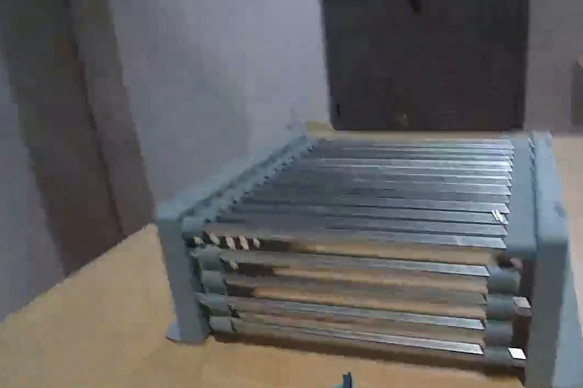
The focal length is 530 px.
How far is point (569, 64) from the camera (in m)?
3.737
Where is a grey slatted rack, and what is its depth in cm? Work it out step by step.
Pixel: (400, 246)
Opposite edges: (166, 264), (567, 260)
Span in pixels = √((567 - 166)² + (264 - 260)²) = 401 px
Real span ≈ 22.5 cm
Distance = focal length × real span / span in pixels = 530 × 22.5 / 401 = 29.7 cm
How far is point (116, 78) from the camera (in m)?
1.792
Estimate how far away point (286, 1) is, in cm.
348.7
